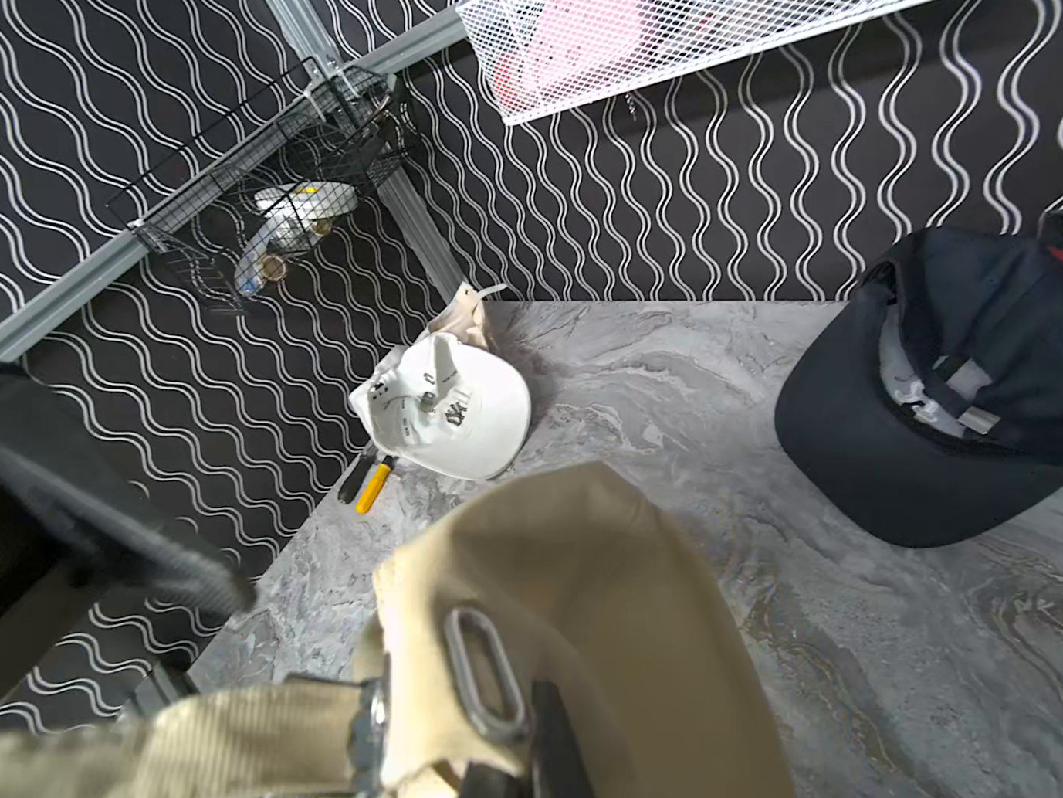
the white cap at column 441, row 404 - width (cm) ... 23.8
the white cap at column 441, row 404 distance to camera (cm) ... 75.8
